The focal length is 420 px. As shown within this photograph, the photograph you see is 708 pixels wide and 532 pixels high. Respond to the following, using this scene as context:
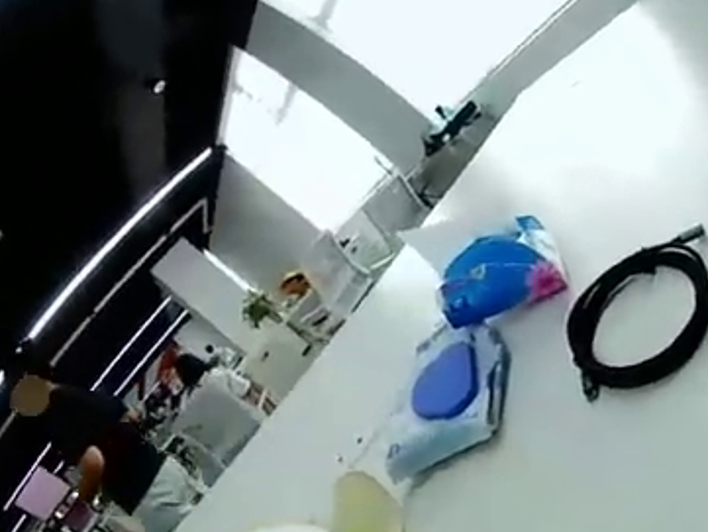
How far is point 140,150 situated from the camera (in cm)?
390.5

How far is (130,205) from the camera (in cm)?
441.1

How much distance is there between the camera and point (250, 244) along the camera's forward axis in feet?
20.761

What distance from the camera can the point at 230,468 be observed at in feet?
2.984

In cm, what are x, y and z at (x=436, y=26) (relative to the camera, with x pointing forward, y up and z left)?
(241.3, 163.7, -60.1)

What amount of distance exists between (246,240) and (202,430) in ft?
13.652

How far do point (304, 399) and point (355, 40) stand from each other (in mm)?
2940

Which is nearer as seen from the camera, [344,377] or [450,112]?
[344,377]

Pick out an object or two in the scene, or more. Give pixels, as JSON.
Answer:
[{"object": "table", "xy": [691, 525]}]

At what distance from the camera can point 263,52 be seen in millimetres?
3624

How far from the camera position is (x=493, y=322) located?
452 mm

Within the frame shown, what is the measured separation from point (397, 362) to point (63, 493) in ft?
14.101

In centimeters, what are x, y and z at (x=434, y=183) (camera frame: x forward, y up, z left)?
(289.1, 60.2, -58.1)

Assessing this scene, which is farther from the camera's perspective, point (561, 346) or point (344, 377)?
point (344, 377)

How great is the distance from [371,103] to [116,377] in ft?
15.602

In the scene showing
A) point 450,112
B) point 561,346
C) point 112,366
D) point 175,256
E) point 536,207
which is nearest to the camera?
point 561,346

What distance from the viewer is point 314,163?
4581mm

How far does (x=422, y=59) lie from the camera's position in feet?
8.903
